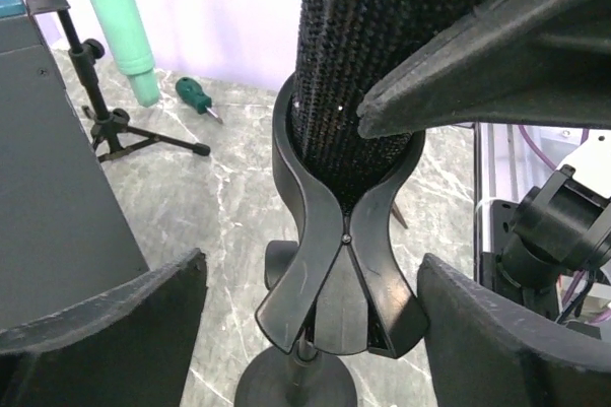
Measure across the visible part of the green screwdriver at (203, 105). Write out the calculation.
True size ≈ 8.9 cm
Opposite edges: (178, 80), (221, 123)
Size in the image = sqrt((221 - 178)^2 + (123 - 80)^2) = 61 px
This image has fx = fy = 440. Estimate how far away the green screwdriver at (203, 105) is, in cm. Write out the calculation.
Depth = focal length * true size / size in the image = 440 * 8.9 / 61 = 64.2 cm
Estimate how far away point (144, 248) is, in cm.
48.8
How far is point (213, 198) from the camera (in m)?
0.540
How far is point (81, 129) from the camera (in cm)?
26.0
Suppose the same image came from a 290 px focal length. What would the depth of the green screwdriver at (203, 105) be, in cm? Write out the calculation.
Depth = focal length * true size / size in the image = 290 * 8.9 / 61 = 42.3 cm
